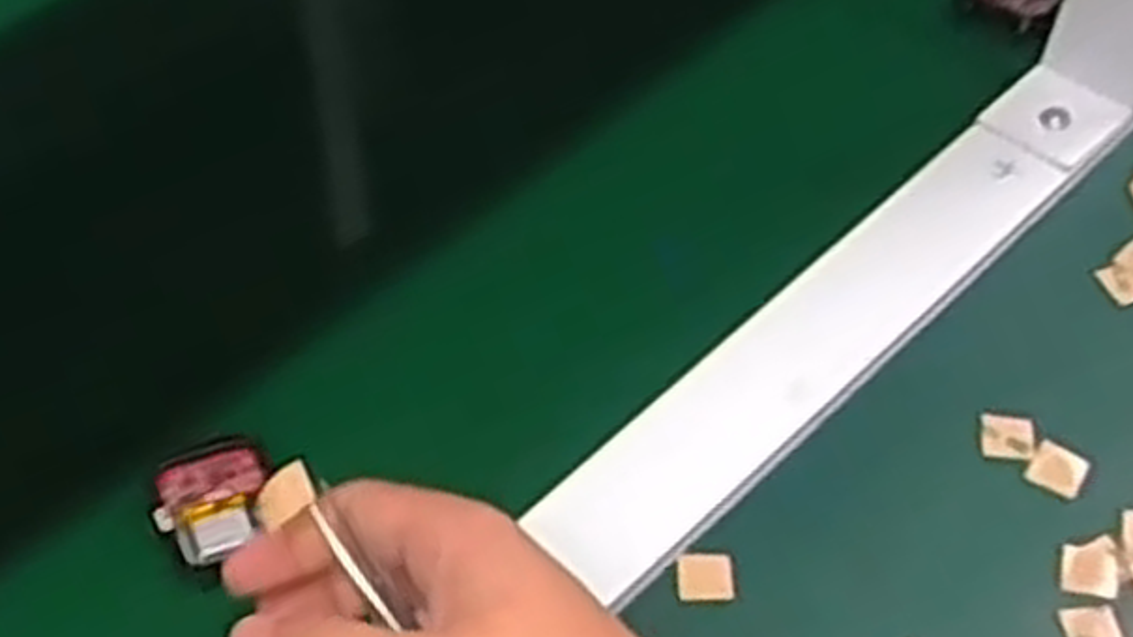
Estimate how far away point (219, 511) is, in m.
0.44
